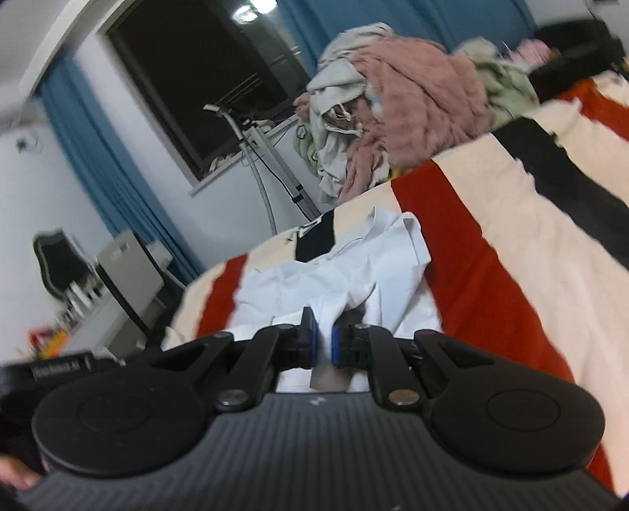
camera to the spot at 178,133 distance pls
163.3 cm

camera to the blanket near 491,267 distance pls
25.6 cm

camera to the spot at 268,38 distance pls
138.5 cm

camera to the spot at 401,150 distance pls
89.2 cm

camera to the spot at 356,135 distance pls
105.4 cm

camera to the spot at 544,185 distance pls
29.3 cm

